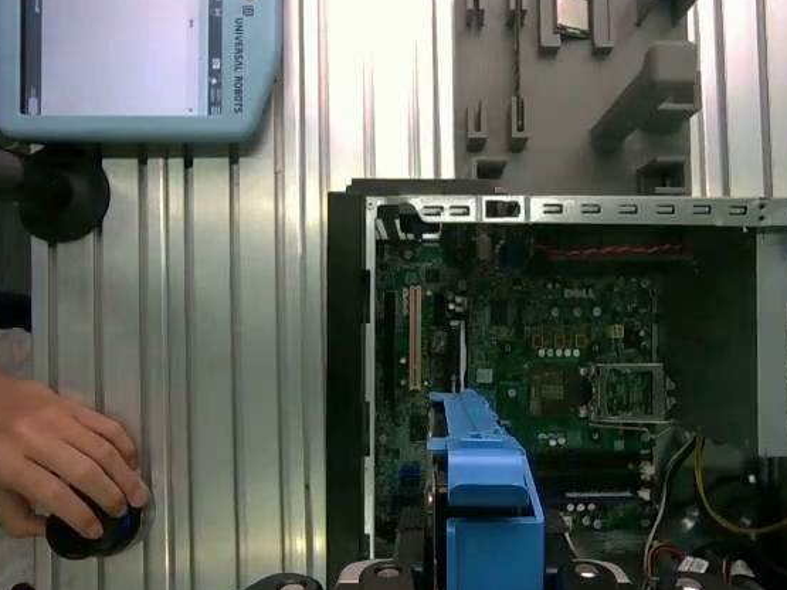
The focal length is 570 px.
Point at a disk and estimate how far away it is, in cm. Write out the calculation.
Pixel: (488, 539)
Edge pixels: (446, 522), (543, 514)
Span in the image = sqrt((543 - 446)**2 + (522 - 514)**2) = 97 px
Actual span ~ 2.2 cm
Depth = focal length * actual span / span in the image = 570 * 2.2 / 97 = 12.9 cm
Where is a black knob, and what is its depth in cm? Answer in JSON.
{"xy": [101, 542], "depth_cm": 43.5}
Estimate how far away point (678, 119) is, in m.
0.474
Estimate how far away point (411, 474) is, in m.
0.465
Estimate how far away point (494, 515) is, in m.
0.127
